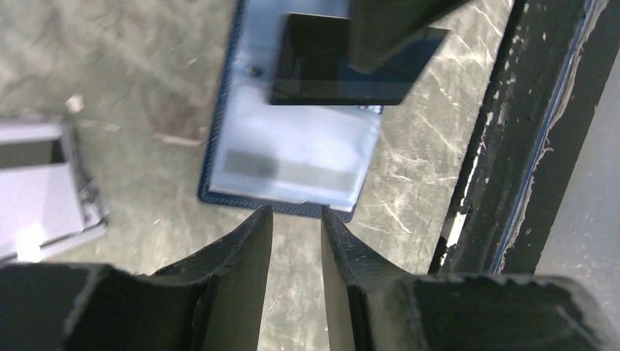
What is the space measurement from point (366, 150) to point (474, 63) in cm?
11.0

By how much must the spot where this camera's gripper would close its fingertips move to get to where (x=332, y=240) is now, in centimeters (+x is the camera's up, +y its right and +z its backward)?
(-0.2, 1.3, 4.9)

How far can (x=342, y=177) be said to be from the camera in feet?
0.669

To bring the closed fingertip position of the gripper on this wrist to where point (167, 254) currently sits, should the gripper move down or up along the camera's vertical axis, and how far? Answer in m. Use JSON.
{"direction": "down", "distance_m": 0.028}

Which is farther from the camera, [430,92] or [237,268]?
[430,92]

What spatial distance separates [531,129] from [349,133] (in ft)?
0.568

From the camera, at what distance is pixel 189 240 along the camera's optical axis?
0.624 feet

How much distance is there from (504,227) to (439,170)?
9.6 centimetres

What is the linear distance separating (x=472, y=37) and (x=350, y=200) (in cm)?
14.6

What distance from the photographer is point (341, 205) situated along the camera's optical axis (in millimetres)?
211

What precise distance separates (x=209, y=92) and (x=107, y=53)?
5.1 centimetres

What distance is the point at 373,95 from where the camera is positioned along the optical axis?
17.7cm

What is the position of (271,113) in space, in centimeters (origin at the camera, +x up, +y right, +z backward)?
(3.6, -2.1, -17.6)

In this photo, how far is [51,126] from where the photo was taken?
0.144 meters

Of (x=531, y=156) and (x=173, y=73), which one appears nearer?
(x=173, y=73)

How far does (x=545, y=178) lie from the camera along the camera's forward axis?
27.7 centimetres

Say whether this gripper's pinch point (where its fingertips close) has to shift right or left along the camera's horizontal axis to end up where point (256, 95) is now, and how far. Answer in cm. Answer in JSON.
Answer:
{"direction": "left", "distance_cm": 2.2}

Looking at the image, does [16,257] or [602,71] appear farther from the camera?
[602,71]

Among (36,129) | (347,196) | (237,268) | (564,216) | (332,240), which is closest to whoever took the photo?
(237,268)

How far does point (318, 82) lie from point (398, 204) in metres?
0.116

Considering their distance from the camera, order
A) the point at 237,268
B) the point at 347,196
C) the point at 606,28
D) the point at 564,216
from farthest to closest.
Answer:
the point at 564,216
the point at 606,28
the point at 347,196
the point at 237,268

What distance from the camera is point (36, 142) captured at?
0.469 feet

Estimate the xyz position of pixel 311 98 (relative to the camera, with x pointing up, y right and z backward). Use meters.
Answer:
(0.043, 0.001, -0.172)

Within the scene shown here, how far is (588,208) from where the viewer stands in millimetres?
310

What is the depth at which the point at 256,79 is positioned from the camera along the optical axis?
0.561ft

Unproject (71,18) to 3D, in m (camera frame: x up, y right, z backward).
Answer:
(0.074, -0.112, -0.146)

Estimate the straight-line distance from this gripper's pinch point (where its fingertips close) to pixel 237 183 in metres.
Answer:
0.053
